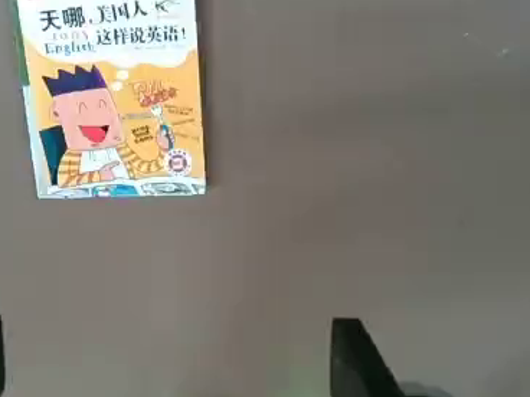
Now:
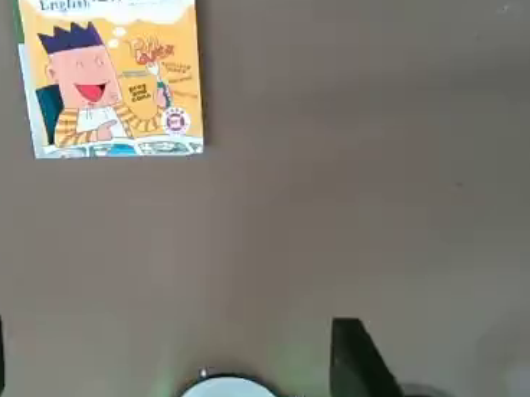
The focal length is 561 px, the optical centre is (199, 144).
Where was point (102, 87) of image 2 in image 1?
[106, 128]
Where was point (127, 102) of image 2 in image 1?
[130, 144]
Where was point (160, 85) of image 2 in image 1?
[163, 127]
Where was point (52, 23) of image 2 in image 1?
[57, 66]
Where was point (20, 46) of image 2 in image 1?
[25, 88]
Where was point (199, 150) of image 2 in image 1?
[201, 191]
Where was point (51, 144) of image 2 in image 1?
[54, 184]
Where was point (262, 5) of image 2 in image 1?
[264, 48]
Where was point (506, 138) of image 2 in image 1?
[506, 180]
